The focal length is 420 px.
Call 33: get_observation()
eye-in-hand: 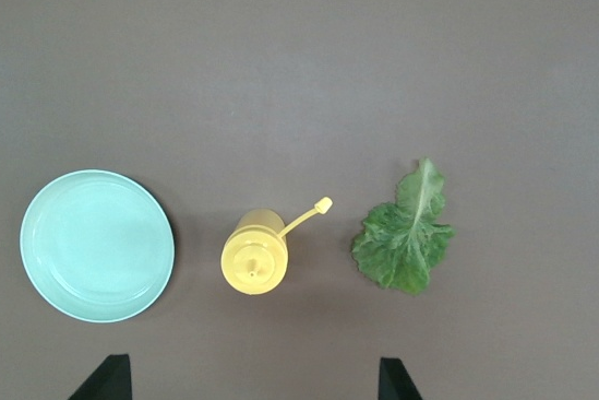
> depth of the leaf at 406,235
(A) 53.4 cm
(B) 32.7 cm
(A)
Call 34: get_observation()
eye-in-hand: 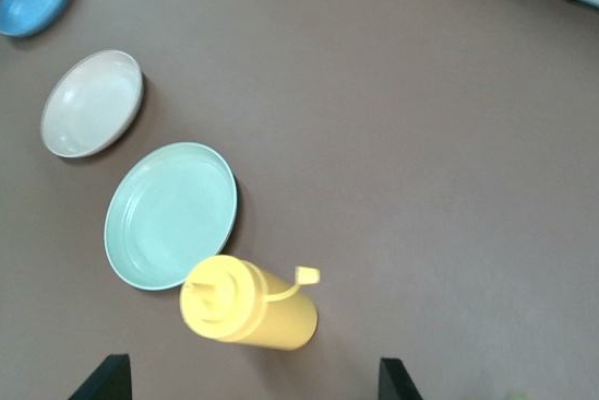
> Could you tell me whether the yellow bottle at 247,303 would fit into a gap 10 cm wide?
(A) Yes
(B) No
(A)
